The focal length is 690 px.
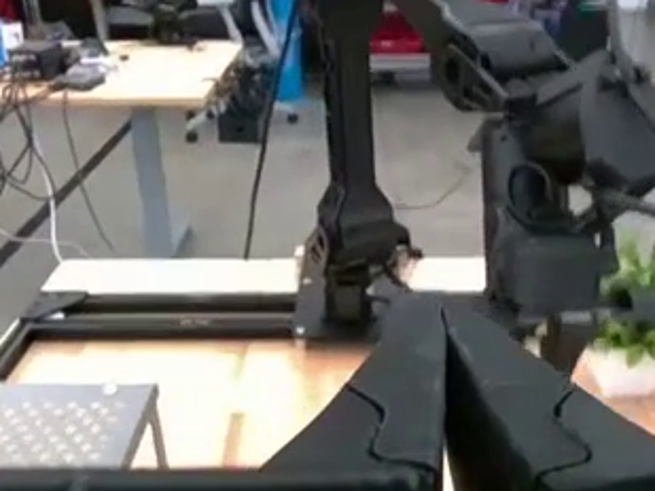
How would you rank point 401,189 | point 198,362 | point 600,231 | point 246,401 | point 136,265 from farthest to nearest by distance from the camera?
point 401,189, point 136,265, point 198,362, point 246,401, point 600,231

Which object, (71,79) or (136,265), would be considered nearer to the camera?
(136,265)

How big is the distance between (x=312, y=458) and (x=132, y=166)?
11.798 ft

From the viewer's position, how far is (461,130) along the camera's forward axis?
4.018 metres

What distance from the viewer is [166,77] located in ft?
7.024

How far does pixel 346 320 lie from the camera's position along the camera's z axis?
79.0 cm

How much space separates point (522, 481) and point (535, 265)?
0.364m

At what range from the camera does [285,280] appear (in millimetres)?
912

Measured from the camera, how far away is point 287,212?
3.072m

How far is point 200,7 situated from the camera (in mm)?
3189

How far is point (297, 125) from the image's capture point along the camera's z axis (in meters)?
4.087

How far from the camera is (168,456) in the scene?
647mm

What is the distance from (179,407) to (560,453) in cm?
68.0

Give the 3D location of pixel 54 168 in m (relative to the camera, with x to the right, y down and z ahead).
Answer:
(-1.317, -0.378, 3.412)

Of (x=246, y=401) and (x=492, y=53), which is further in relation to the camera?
(x=246, y=401)

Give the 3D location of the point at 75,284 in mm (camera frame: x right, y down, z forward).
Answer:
(-322, 50, 909)

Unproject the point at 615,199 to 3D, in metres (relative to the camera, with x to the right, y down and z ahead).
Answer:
(0.165, -0.026, 0.380)

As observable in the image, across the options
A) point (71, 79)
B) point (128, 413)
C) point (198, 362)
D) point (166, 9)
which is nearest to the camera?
point (128, 413)

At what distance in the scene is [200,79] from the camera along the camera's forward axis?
211.3cm

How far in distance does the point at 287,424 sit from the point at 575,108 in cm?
42.9

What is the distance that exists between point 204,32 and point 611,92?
279.3 cm

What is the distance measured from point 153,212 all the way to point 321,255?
1850mm

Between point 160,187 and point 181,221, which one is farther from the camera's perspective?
point 181,221
